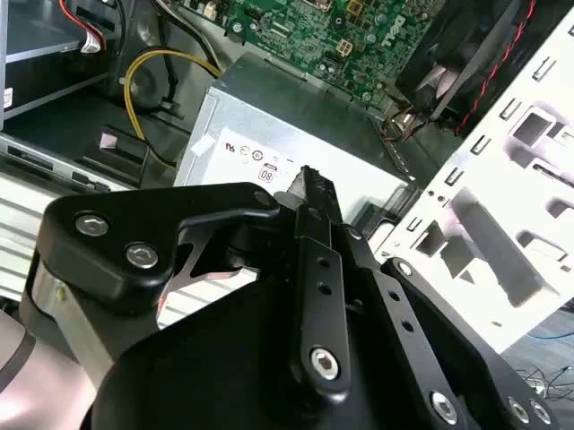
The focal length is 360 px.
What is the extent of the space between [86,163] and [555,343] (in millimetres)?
2233

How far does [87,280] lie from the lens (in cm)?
7.2

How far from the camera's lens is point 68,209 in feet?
0.254

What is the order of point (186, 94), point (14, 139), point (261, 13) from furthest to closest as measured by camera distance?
point (186, 94), point (261, 13), point (14, 139)

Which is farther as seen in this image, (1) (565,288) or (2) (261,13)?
(1) (565,288)

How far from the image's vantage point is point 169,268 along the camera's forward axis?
3.00 inches

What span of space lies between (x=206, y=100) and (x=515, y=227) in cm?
38.8

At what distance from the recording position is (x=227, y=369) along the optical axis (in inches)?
2.50

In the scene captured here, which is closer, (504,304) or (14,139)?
(14,139)

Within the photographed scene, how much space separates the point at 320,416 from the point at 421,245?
366 mm

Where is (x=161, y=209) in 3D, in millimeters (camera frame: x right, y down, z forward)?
(-32, -1, 91)

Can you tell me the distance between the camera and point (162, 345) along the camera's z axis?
6.3cm

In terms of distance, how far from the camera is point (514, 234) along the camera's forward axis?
418mm

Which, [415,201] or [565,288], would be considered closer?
[415,201]

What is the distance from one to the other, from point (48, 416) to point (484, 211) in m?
0.518

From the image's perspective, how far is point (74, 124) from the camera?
276 millimetres

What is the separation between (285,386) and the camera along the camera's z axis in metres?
0.063

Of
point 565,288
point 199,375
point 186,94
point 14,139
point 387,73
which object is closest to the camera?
point 199,375

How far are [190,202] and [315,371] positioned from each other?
0.058 metres

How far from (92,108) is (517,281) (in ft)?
1.318

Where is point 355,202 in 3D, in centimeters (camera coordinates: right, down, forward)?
(4.5, -0.7, 23.1)

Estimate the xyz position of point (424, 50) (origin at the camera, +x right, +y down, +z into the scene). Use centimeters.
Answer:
(9.9, -11.6, 25.3)

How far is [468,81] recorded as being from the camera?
19.0 cm
